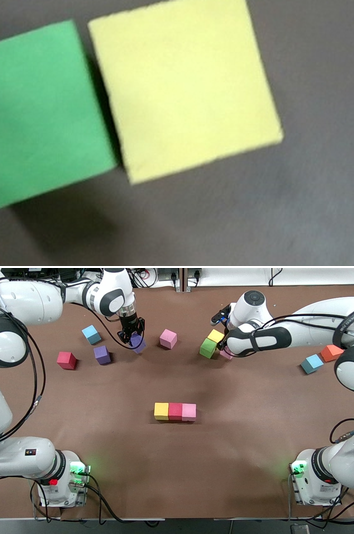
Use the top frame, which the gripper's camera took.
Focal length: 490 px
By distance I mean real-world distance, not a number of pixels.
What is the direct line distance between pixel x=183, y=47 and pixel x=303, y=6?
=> Around 0.092 m
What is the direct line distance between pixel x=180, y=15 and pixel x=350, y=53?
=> Around 0.106 m
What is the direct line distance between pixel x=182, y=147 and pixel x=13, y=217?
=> Around 0.101 m
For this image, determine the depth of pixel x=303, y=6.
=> Around 0.248 m
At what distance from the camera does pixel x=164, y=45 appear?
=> Around 0.186 m
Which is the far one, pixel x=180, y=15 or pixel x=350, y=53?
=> Pixel x=350, y=53
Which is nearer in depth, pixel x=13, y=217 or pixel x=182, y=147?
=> Pixel x=182, y=147
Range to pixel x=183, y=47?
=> Around 0.187 m
